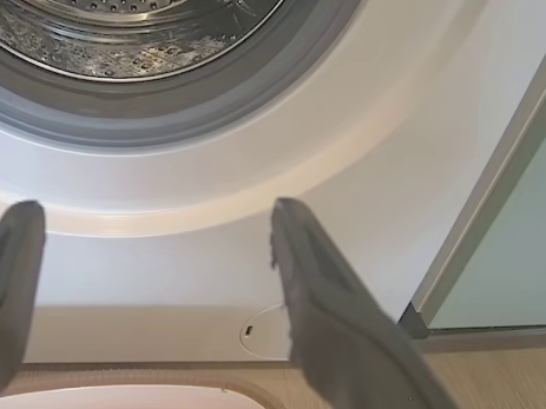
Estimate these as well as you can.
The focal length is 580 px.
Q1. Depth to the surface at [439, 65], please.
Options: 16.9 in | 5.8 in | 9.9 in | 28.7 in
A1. 16.9 in

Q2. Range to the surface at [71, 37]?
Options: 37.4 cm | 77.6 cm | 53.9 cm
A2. 37.4 cm

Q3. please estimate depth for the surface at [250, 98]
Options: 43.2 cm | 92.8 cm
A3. 43.2 cm

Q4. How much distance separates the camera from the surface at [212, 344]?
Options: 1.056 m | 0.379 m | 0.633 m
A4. 0.633 m

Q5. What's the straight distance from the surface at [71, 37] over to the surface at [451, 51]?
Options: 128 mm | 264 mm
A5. 264 mm

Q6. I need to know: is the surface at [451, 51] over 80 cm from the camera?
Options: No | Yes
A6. No

